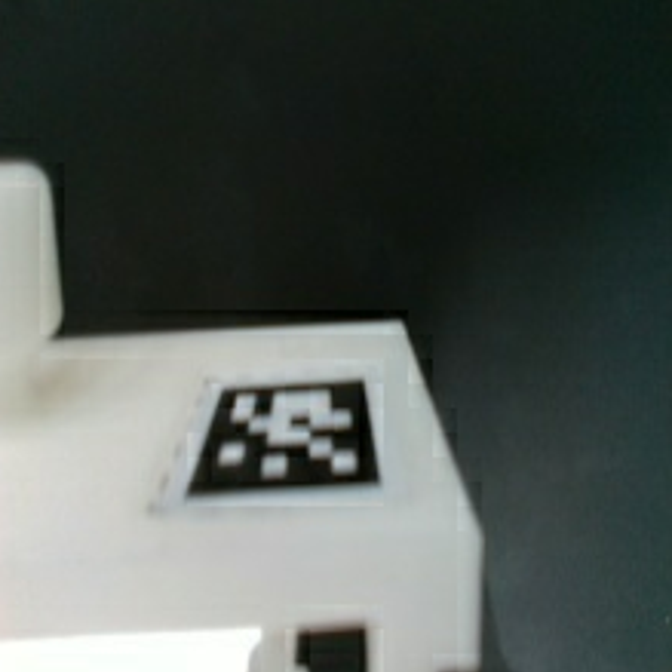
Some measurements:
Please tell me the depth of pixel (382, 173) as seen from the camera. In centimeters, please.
The depth is 9.6 centimeters.
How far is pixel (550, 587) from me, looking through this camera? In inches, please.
The depth is 4.4 inches.
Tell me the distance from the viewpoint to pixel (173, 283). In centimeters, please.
9.7 centimeters or so.
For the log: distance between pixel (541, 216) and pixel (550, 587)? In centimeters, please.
Somewhere around 4.9 centimeters.
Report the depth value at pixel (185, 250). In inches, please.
Its depth is about 3.8 inches.
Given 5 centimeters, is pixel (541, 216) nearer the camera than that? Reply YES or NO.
NO
